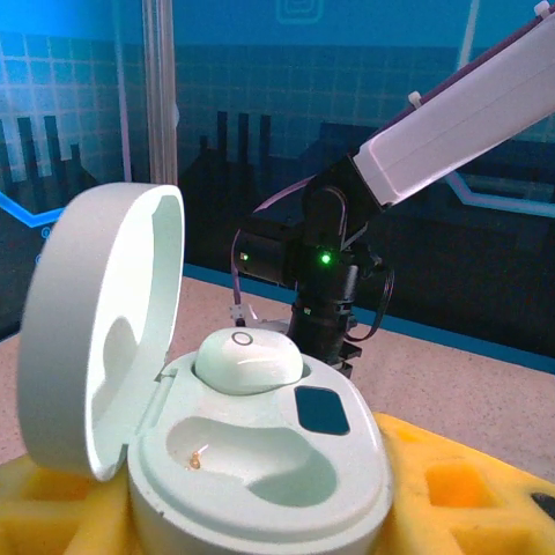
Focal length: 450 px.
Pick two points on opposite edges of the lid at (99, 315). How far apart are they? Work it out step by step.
Actual span ~ 4.5 cm
Opposite edges: (66, 470), (128, 184)
Span in the image = sqrt((128 - 66)**2 + (470 - 184)**2) = 293 px
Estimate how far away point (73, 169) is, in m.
0.716
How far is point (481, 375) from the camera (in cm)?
60.1
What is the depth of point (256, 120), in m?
0.766
